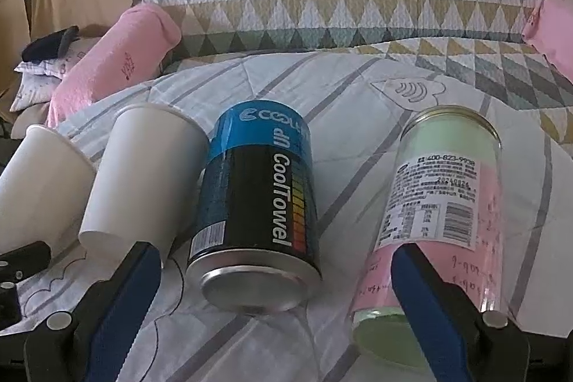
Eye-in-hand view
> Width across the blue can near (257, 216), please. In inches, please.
Close to 2.3 in.
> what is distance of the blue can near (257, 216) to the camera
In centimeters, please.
15.4 cm, roughly.
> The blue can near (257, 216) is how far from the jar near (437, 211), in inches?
Looks like 3.0 in.
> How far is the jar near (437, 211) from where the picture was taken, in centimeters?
Estimated at 13.6 cm.
